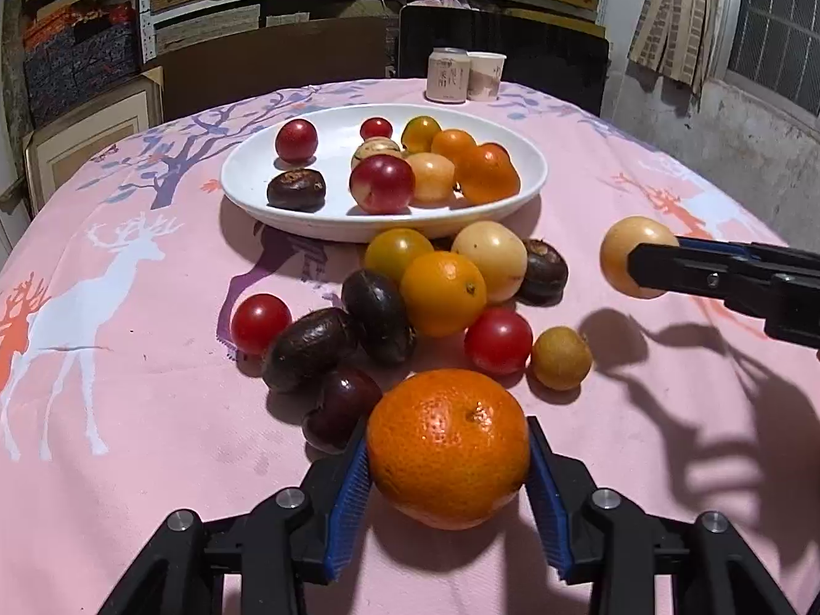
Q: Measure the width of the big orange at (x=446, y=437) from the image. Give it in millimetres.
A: 42 mm
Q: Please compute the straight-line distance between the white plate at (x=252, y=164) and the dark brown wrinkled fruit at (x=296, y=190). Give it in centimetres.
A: 9.0 cm
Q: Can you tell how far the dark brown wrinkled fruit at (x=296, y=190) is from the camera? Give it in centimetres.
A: 22.2 cm
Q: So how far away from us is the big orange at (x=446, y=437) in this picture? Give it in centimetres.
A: 8.9 cm
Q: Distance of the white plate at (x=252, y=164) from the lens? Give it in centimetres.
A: 26.4 cm
